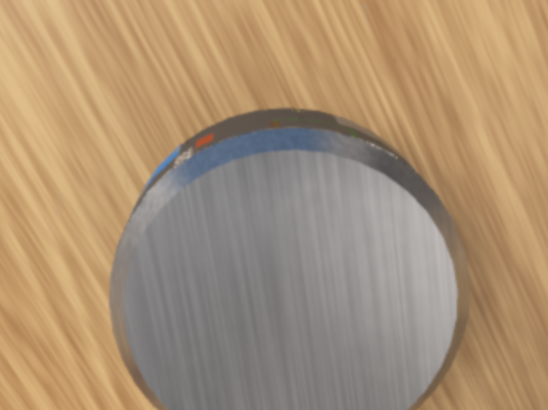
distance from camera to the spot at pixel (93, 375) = 22.5 cm
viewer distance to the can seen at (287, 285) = 18.3 cm
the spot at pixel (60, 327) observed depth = 22.1 cm
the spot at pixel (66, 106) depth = 20.4 cm
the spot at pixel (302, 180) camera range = 17.6 cm
